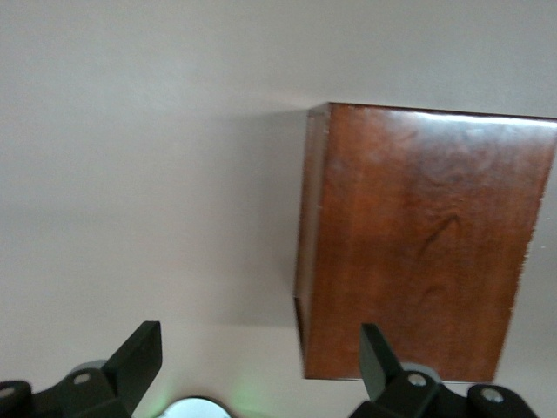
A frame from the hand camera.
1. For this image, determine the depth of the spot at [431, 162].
0.371 m.
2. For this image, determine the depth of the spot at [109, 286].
0.633 m.
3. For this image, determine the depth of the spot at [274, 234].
0.614 m.
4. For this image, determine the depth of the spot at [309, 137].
0.538 m.
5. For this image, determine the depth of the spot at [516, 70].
0.550 m.
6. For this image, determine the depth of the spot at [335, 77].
0.548 m.
